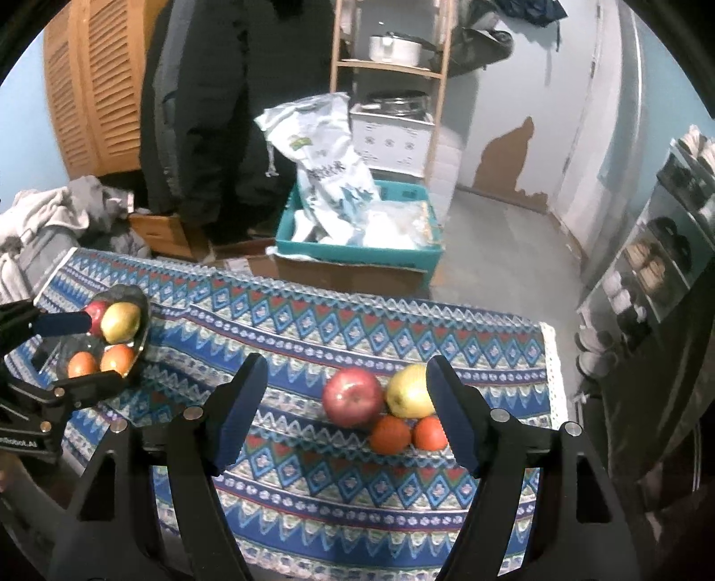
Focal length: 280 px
(1) In three-dimensional space, how far apart are the point at (359, 166) and the point at (455, 284)? Report lengths in cm.
Solution: The point at (455, 284) lies at a distance from the point at (359, 166) of about 57.6 cm.
(2) The point at (170, 448) and the point at (455, 284): which one is nearer to the camera?
Solution: Between the point at (170, 448) and the point at (455, 284), the one that comes first in depth is the point at (170, 448).
(3) Find the distance between the point at (547, 106) and the camera. Report lengths in cm.
Solution: Seen from the camera, the point at (547, 106) lies at a depth of 94.2 cm.
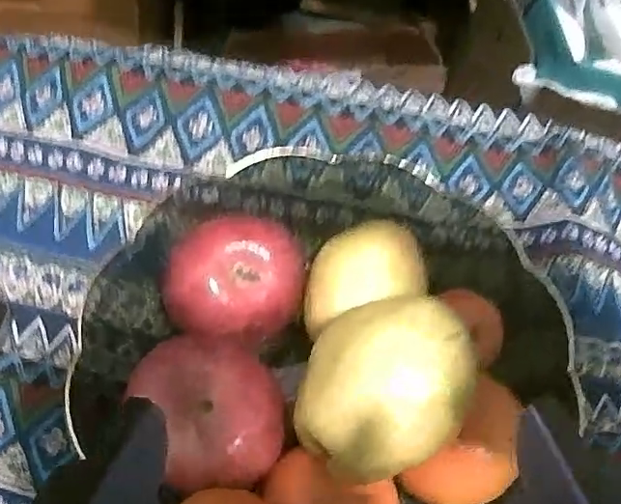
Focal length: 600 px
(4) In three-dimensional space, how far apart are the point at (178, 108) and the point at (219, 287)? Report lengths in cm.
Solution: The point at (219, 287) lies at a distance from the point at (178, 108) of about 15.0 cm.
(5) The point at (409, 128) and the point at (481, 488): which one is nearer to the camera?
Solution: Between the point at (409, 128) and the point at (481, 488), the one that comes first in depth is the point at (481, 488).
(6) Find the distance between the point at (211, 495) and the camera. Report lengths in cm.
Solution: Seen from the camera, the point at (211, 495) lies at a depth of 21.1 cm.
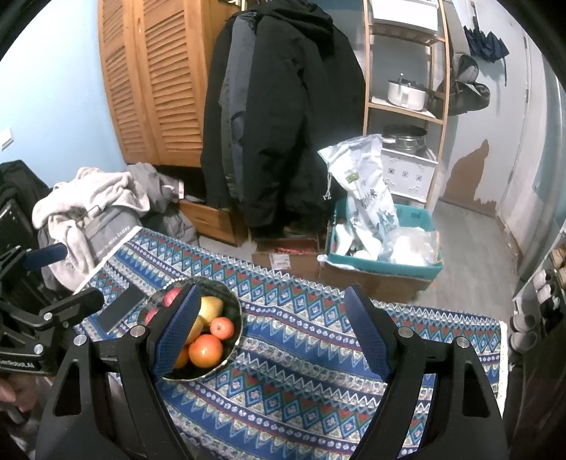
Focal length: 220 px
(7) In three-dimensional space, how far apart are the point at (378, 99) and the point at (210, 115)? Report lengths in cm.
Solution: The point at (210, 115) lies at a distance from the point at (378, 99) of about 59.2 cm.
(8) The point at (396, 62) and the point at (106, 258): which one is nearer to the camera?
Solution: Between the point at (396, 62) and the point at (106, 258), the one that comes first in depth is the point at (106, 258).
(9) Find the distance between the point at (210, 115) and the camera. Report lengths in cm.
Solution: Seen from the camera, the point at (210, 115) lies at a depth of 60.4 cm.
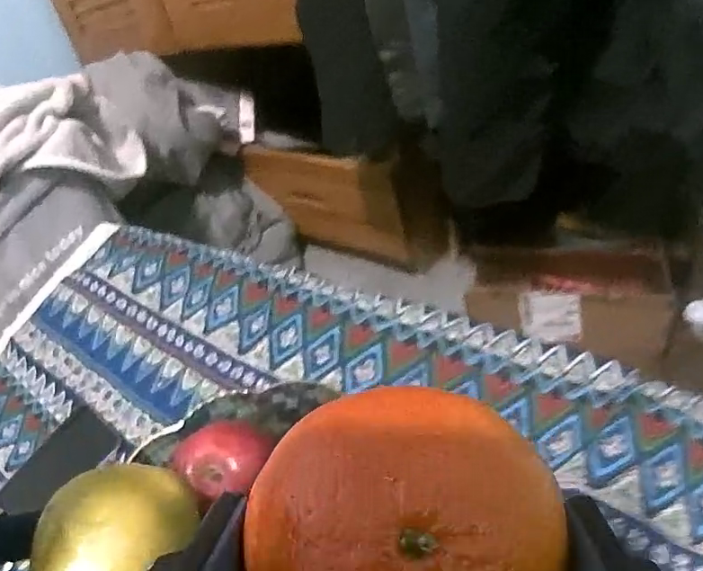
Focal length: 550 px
(10) In three-dimensional space, how far apart are the point at (634, 262) and the point at (505, 20)? Report lengths in cm.
Solution: The point at (505, 20) lies at a distance from the point at (634, 262) of about 39.8 cm.
(11) The point at (238, 64) and the point at (102, 442): which one is nearer to the camera?
Solution: Between the point at (238, 64) and the point at (102, 442), the one that comes first in depth is the point at (102, 442).
(12) Find the distance between the point at (610, 70) and the camera. Report lengths in cm.
Solution: Seen from the camera, the point at (610, 70) lies at a depth of 48.3 cm.
